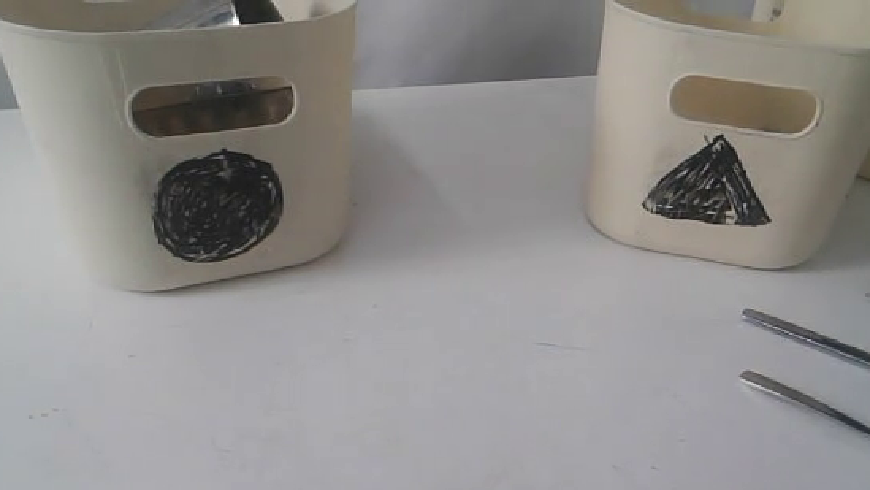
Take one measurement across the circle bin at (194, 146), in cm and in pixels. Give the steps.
Physical size ≈ 15.0 cm
Opposite edges: (35, 145), (349, 145)
Size in pixels = 349 − 35 = 314 px
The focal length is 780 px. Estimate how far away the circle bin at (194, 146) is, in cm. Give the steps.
Depth = focal length × physical size / size in pixels = 780 × 15.0 / 314 = 37.3 cm
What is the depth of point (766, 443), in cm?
36.7
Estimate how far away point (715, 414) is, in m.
0.38
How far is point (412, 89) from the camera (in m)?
0.72
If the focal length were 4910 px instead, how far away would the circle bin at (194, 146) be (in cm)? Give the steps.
Depth = focal length × physical size / size in pixels = 4910 × 15.0 / 314 = 234.6 cm
